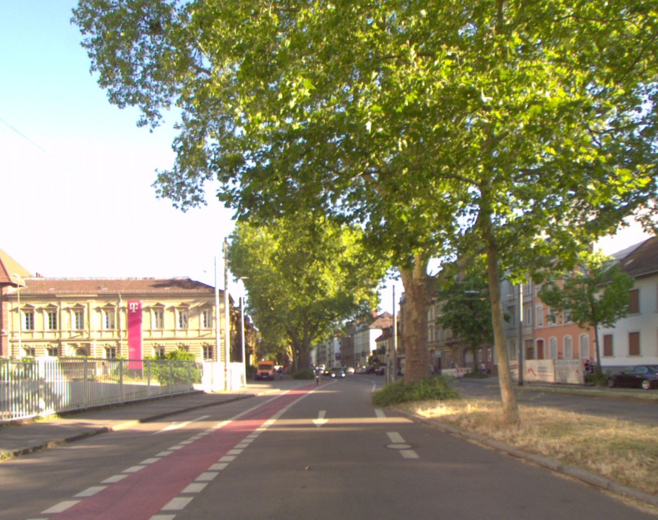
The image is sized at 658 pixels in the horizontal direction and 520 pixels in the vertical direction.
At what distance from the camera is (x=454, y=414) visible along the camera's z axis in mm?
12679

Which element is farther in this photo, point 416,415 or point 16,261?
point 16,261

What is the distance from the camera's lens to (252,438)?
35.4ft

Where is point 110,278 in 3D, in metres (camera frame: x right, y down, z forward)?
(-27.01, 2.38, 58.84)

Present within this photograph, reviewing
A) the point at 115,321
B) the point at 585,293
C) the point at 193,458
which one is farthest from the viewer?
the point at 115,321

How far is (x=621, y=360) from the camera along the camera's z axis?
37.6 meters

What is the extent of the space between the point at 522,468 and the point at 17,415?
16.1 meters

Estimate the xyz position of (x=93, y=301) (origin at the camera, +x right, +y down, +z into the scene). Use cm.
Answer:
(-2679, 481, 5352)

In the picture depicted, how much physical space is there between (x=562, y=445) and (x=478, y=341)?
47936 mm

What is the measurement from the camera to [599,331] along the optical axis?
3432 centimetres

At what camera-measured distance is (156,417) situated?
623 inches

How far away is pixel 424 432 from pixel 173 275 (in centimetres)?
5356

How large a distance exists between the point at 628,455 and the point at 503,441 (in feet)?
6.96

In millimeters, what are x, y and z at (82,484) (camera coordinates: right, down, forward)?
(-3827, 3416, 6676)

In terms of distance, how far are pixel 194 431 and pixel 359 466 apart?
686 centimetres

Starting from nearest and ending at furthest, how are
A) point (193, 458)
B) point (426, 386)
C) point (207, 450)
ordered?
point (193, 458), point (207, 450), point (426, 386)

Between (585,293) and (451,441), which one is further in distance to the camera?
(585,293)

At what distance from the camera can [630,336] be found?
37.1 meters

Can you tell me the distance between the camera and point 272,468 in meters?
7.31

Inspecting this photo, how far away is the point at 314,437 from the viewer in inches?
411

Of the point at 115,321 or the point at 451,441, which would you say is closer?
the point at 451,441

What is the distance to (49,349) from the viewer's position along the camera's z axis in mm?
52154

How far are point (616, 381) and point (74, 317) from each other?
2069 inches
